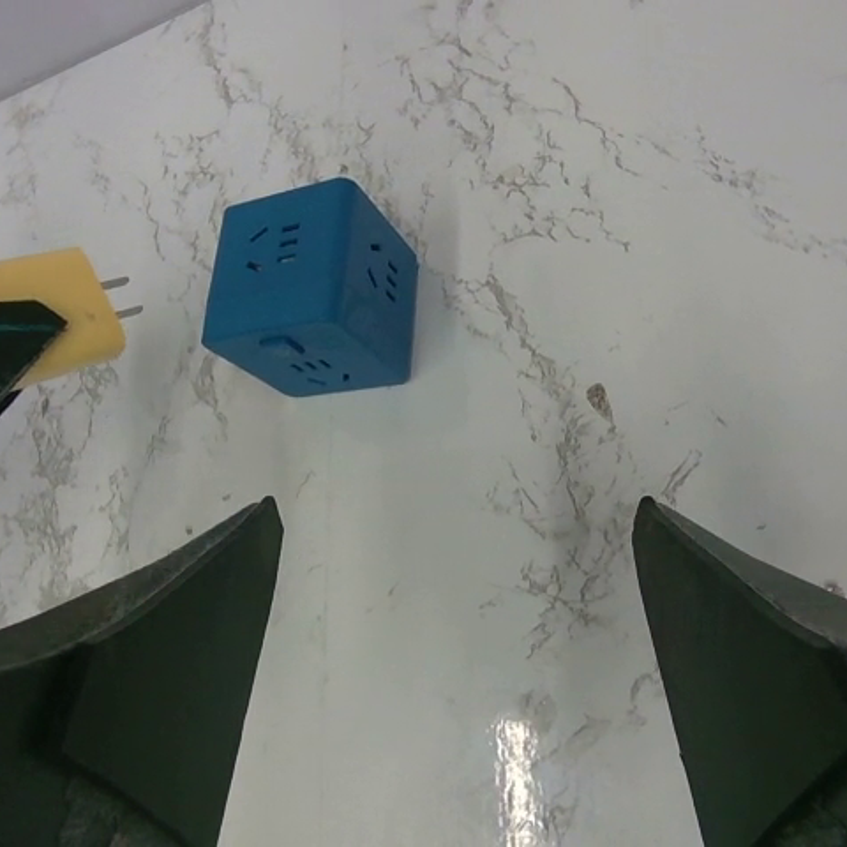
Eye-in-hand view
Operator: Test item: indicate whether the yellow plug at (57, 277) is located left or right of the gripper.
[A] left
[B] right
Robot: [A] left
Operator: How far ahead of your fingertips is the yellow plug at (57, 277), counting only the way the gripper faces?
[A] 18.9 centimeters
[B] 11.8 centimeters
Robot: [B] 11.8 centimeters
